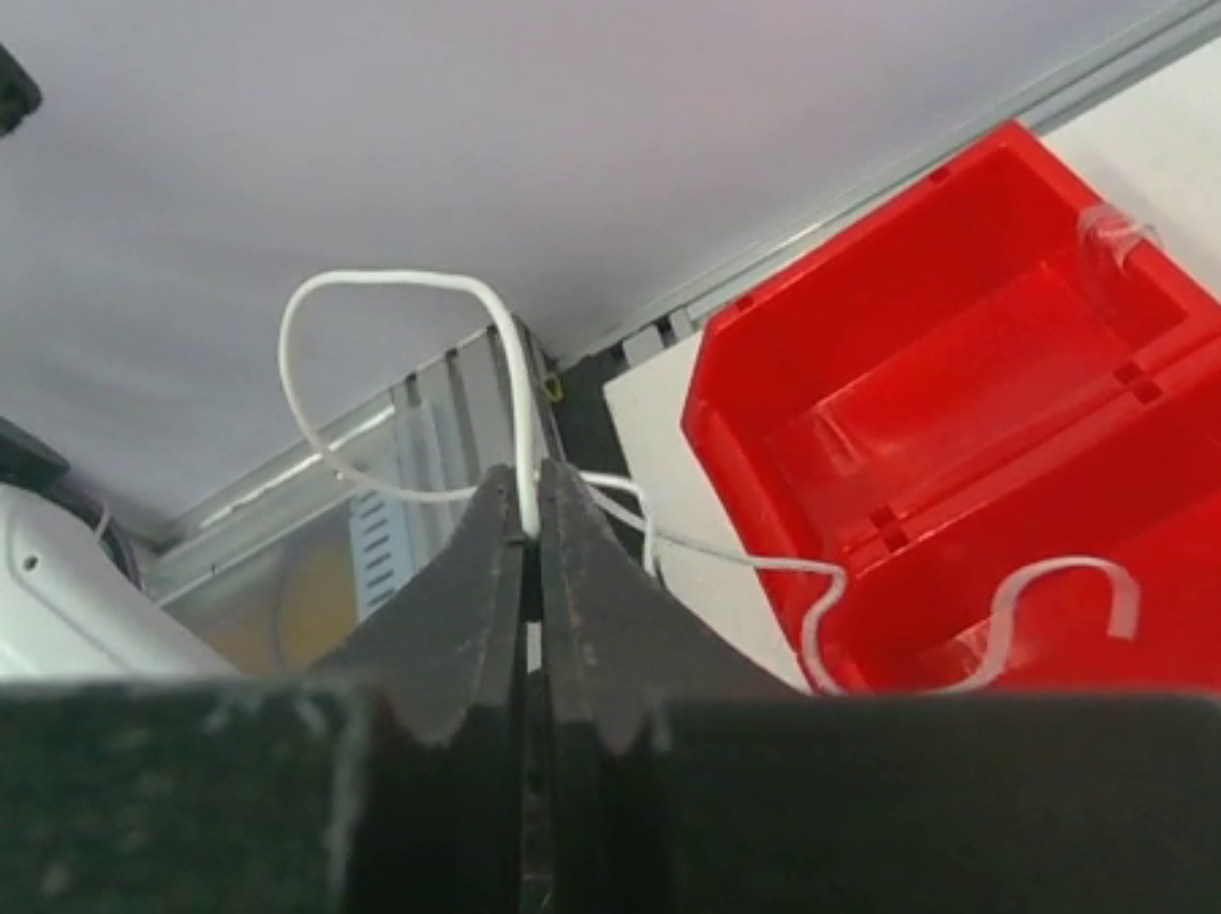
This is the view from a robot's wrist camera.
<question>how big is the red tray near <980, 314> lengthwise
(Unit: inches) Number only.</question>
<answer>7.1</answer>
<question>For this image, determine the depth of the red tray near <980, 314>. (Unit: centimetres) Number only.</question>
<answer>45.1</answer>
